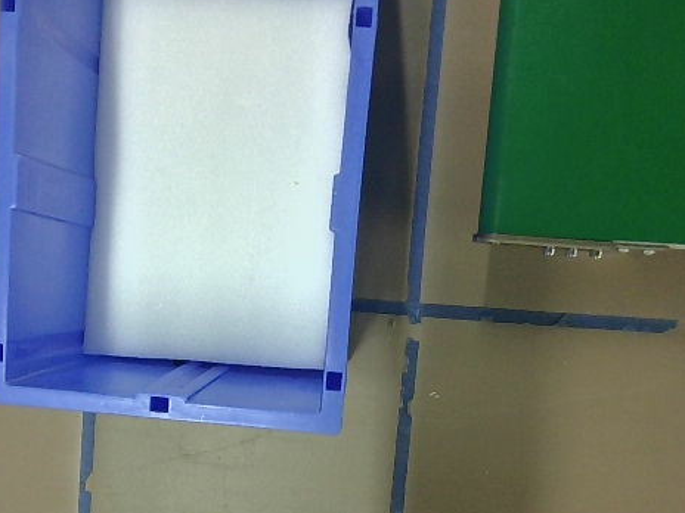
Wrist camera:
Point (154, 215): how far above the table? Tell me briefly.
It's 3.4 centimeters up.
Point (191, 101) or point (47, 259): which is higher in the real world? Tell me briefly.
It's point (47, 259).
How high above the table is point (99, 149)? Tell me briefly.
Its height is 3.4 centimeters.
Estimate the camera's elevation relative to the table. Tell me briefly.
It's 50.5 centimeters up.
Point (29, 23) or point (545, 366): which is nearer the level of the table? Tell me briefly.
It's point (545, 366).
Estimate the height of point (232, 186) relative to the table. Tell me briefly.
It's 3.2 centimeters up.
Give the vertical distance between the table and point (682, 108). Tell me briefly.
It's 7.0 centimeters up.
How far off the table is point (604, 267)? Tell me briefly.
It's 0.0 centimeters up.
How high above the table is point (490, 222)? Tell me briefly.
It's 6.9 centimeters up.
